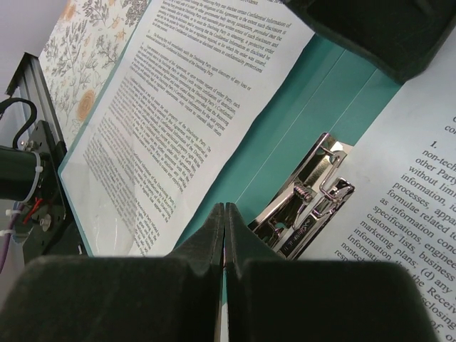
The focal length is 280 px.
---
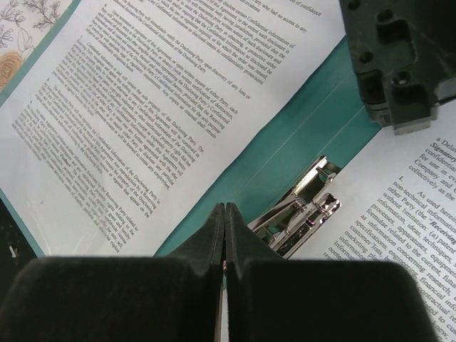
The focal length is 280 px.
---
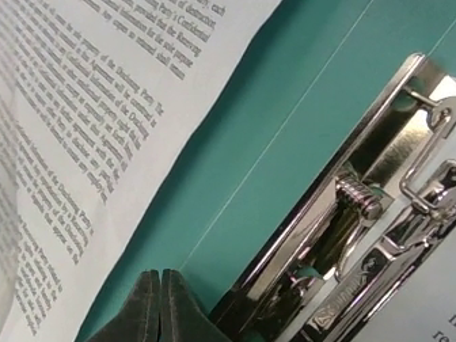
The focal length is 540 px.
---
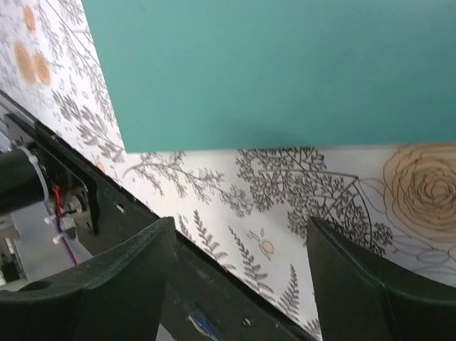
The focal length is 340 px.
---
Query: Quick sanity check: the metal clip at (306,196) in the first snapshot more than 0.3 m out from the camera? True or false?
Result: false
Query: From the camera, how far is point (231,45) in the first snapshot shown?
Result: roughly 0.204 m
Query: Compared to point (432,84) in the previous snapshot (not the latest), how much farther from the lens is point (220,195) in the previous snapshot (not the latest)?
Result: roughly 0.029 m
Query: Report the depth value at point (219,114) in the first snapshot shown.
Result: roughly 0.196 m
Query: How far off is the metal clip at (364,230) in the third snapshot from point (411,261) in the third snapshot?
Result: roughly 0.012 m
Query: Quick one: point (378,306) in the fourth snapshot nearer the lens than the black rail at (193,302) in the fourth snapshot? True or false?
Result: true
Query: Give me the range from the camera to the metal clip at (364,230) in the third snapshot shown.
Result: roughly 0.122 m
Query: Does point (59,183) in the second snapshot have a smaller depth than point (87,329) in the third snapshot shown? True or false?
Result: false
